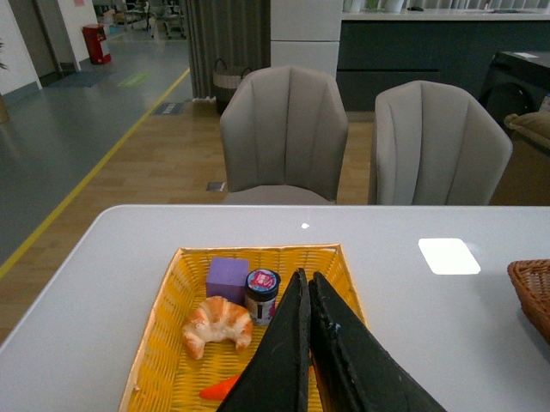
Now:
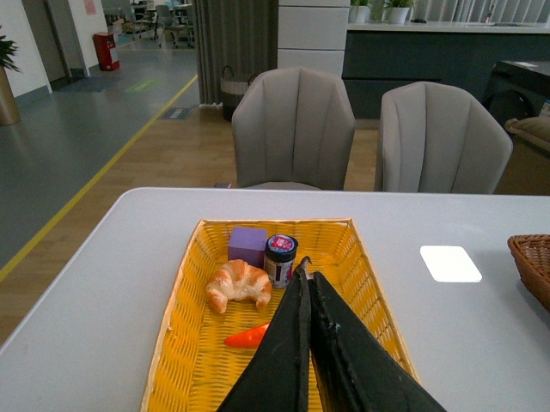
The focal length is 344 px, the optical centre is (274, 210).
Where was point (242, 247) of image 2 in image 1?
[221, 283]
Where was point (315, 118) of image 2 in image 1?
[306, 122]
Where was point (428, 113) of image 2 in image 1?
[424, 116]
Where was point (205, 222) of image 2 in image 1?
[183, 251]
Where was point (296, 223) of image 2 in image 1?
[281, 250]
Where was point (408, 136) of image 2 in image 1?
[403, 141]
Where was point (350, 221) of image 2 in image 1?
[338, 247]
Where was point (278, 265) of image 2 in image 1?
[259, 304]
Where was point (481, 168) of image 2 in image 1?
[480, 173]
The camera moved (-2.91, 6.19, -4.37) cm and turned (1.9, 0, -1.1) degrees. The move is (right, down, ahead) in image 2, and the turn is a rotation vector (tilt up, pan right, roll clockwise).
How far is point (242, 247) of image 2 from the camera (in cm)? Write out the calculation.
In image 1: (221, 283)
Lens distortion: small
Without the rotation = (221, 283) rotated by (-1.9, 0, 1.1) degrees = (219, 294)
Shift in y = 294 - 247 = 47 px
Pixels from centre = 294 - 210 = 84 px
Depth = (focal length × move down - pixels from centre × move ahead) / shift = (344 × 6.19 - 84 × (-4.37)) / 47 = (2129.36 - (-367.08)) / 47 = 2496.44 / 47 = 53.1 cm
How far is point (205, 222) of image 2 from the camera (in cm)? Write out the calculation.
In image 1: (183, 251)
Lens distortion: small
Without the rotation = (183, 251) rotated by (-1.9, 0, 1.1) degrees = (182, 261)
Shift in y = 261 - 222 = 39 px
Pixels from centre = 261 - 210 = 51 px
Depth = (focal length × move down - pixels from centre × move ahead) / shift = (344 × 6.19 - 51 × (-4.37)) / 39 = (2129.36 - (-222.87)) / 39 = 2352.23 / 39 = 60.3 cm
